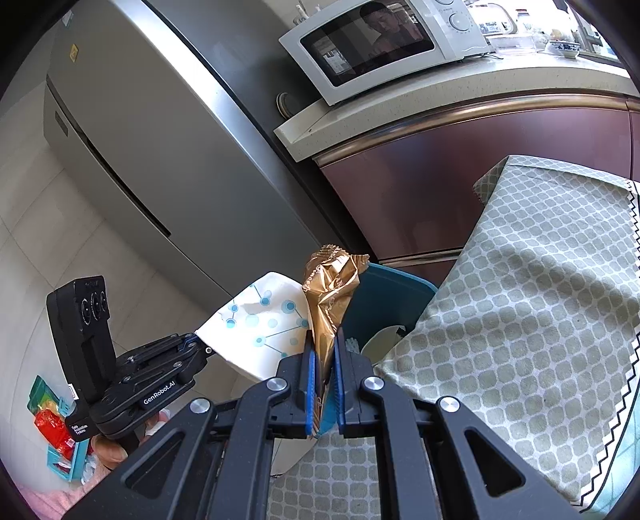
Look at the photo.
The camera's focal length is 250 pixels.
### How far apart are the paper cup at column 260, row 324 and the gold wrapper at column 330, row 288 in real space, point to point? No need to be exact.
8 centimeters

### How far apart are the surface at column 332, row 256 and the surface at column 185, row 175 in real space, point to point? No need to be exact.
53 centimeters

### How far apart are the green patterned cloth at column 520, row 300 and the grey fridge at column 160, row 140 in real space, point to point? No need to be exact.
66 centimeters

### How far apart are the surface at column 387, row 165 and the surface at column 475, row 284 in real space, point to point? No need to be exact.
35 centimeters

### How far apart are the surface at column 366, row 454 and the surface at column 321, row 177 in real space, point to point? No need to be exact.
54 centimeters

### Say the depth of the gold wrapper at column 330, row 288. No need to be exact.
12 centimeters

